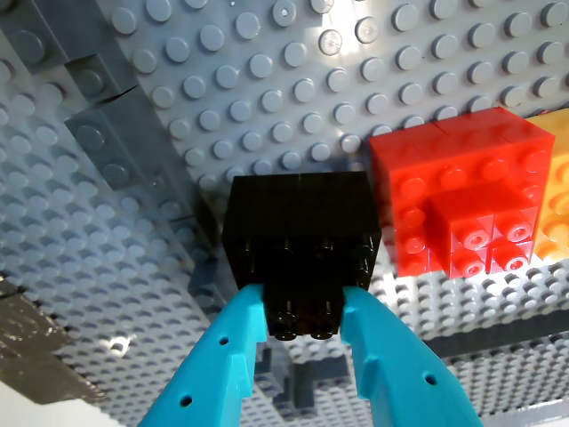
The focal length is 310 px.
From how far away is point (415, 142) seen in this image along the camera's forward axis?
0.066m

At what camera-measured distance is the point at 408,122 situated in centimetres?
7.0

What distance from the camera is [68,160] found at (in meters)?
0.074

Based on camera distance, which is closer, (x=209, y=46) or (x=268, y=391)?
(x=209, y=46)

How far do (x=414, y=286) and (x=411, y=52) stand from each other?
2.86 inches

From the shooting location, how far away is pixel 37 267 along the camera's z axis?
0.312ft

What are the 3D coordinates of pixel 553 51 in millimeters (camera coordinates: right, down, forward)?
(54, -32, 62)

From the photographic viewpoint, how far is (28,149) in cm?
7.3

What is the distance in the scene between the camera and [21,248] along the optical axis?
0.297 ft

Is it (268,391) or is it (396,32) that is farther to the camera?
(268,391)

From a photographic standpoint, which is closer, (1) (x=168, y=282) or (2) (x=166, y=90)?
(2) (x=166, y=90)

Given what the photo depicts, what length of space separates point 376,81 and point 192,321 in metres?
0.095

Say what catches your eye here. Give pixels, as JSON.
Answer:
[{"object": "red brick", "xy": [462, 200]}, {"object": "black Lego brick", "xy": [302, 235]}]

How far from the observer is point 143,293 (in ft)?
0.331

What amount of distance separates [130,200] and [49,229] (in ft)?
0.089

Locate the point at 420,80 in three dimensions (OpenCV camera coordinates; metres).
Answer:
(0.028, -0.028, 0.066)

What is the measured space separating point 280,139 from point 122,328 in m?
0.092

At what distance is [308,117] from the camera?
0.226 ft
